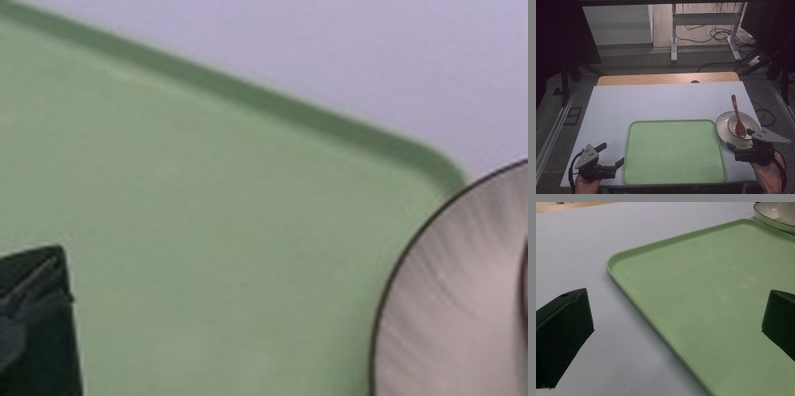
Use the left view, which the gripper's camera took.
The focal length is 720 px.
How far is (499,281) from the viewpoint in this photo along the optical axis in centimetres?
22.4

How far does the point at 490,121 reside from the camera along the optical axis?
294 millimetres

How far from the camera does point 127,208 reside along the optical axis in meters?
0.28

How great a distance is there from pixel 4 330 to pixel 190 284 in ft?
0.56

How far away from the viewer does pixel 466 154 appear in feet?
0.92

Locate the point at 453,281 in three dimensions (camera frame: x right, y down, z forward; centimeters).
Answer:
(5.9, 2.6, 21.9)

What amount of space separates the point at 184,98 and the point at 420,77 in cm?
10.4

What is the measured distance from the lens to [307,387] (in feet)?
0.70

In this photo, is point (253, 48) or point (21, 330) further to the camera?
point (253, 48)

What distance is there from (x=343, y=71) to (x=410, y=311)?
0.15 metres

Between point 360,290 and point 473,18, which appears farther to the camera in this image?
point 473,18

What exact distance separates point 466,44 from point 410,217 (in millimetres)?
119

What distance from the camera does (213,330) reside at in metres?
0.23

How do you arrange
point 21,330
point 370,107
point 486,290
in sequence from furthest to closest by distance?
1. point 370,107
2. point 486,290
3. point 21,330

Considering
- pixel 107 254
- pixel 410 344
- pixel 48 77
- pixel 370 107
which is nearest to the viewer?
pixel 410 344

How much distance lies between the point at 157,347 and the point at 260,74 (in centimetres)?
14.8

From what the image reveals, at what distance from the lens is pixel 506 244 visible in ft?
0.75

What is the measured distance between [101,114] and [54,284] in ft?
0.79

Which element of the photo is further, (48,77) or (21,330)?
(48,77)

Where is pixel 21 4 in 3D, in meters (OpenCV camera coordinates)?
(-0.116, -0.094, 0.375)

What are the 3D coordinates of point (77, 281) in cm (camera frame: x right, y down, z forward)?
(-6.2, 2.9, 25.5)

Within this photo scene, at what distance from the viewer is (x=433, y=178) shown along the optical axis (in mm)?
266

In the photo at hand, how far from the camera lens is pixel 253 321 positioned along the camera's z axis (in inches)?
9.18
